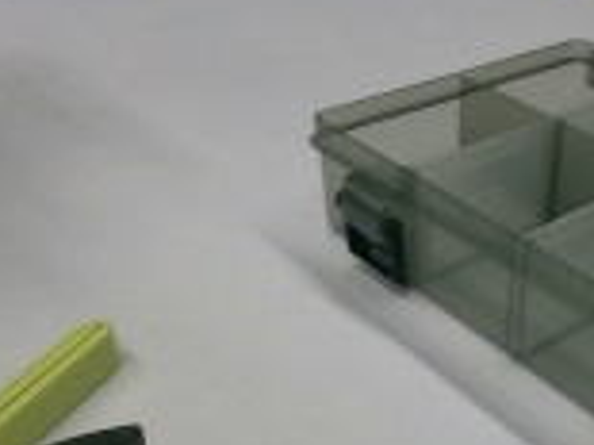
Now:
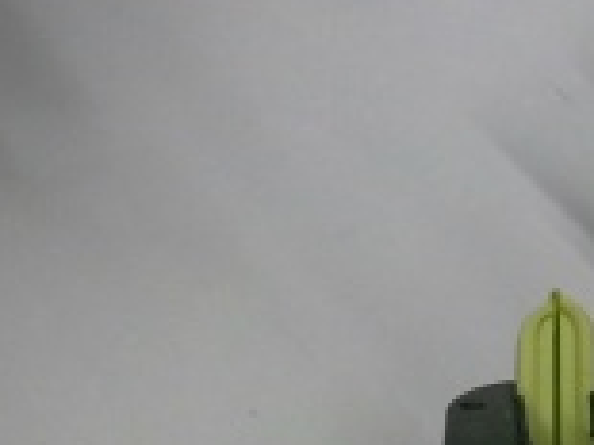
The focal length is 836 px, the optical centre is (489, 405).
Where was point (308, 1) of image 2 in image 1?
[147, 171]
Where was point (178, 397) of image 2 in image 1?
[9, 346]
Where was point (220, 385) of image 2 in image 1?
[41, 341]
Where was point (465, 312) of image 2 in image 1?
[220, 308]
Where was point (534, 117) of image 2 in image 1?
[285, 222]
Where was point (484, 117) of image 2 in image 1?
[252, 222]
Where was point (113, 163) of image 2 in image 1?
out of view
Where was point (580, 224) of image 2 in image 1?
[305, 269]
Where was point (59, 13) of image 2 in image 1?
out of view
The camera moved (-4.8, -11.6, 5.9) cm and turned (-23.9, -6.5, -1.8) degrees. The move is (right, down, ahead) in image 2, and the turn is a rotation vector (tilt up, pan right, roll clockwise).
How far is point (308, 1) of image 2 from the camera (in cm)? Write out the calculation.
Same point in image 1: (147, 171)
Lens distortion: small
Without the rotation = (147, 171) rotated by (23.9, 6.5, 1.8) degrees = (201, -275)
Parallax in y = -275 - 1 = -276 px
Pixels from centre = -275 - 405 = -680 px
Depth = (focal length * move down - pixels from centre * move ahead) / parallax = (836 * (-11.6) - (-680) * 5.9) / (-276) = (-9697.6 - (-4012)) / (-276) = -5685.6 / (-276) = 20.6 cm
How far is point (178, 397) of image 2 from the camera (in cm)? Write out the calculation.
Same point in image 1: (9, 346)
Lens distortion: small
Without the rotation = (9, 346) rotated by (23.9, 6.5, 1.8) degrees = (85, -38)
Parallax in y = -38 - 397 = -435 px
Pixels from centre = -38 - 405 = -443 px
Depth = (focal length * move down - pixels from centre * move ahead) / parallax = (836 * (-11.6) - (-443) * 5.9) / (-435) = (-9697.6 - (-2613.7)) / (-435) = -7083.9 / (-435) = 16.3 cm
